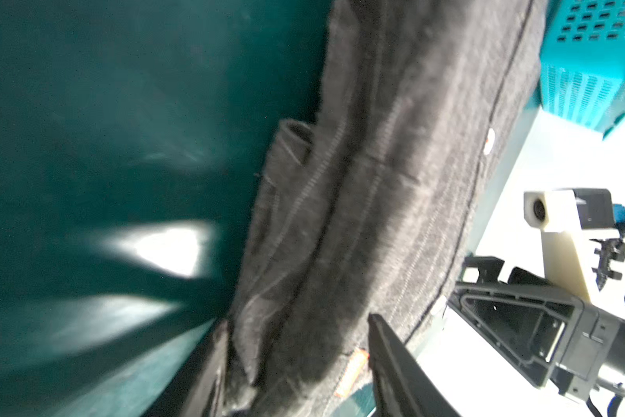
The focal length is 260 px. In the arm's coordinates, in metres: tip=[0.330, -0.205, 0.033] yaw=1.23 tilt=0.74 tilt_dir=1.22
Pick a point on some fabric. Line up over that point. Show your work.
Fabric: at (374, 180)
Going straight down, the gripper lands at: (297, 337)
Error right in the picture ≈ 0.018 m
Error up in the picture ≈ 0.056 m
Picture right, in the arm's axes = (cos(yaw), sin(yaw)) = (cos(1.23), sin(1.23)) = (0.334, 0.942)
Picture up, in the arm's axes = (-sin(yaw), cos(yaw)) = (-0.942, 0.334)
Move = error right * picture right + error up * picture up = 0.018 * (0.334, 0.942) + 0.056 * (-0.942, 0.334) = (-0.047, 0.036) m
Goal = tip + move = (0.330, -0.205) + (-0.047, 0.036) = (0.283, -0.169) m
Distance to move = sqrt((-0.047)^2 + 0.036^2) = 0.059 m
Lined up before the move (within 0.02 m)? 0.059 >= 0.02, so no
